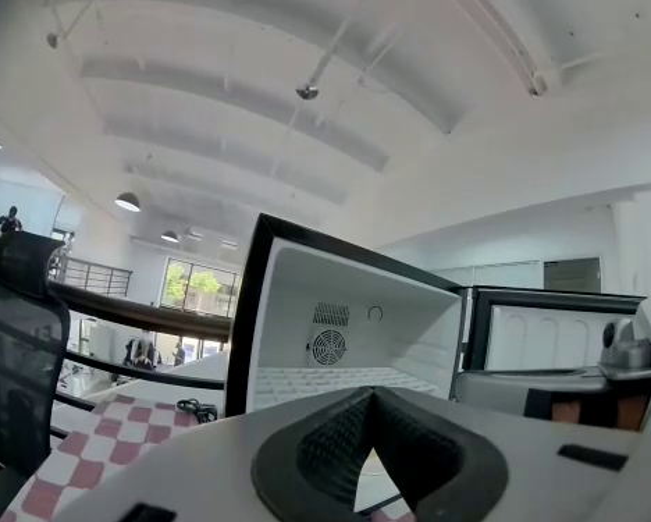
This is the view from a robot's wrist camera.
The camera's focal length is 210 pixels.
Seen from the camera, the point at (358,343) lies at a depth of 48.0 centimeters.
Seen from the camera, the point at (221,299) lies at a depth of 570.4 centimeters.
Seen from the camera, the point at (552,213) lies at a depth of 118.2 centimeters.
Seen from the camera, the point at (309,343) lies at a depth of 43.5 centimeters.
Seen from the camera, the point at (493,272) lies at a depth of 309.1 centimeters.
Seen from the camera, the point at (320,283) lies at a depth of 39.4 centimeters.
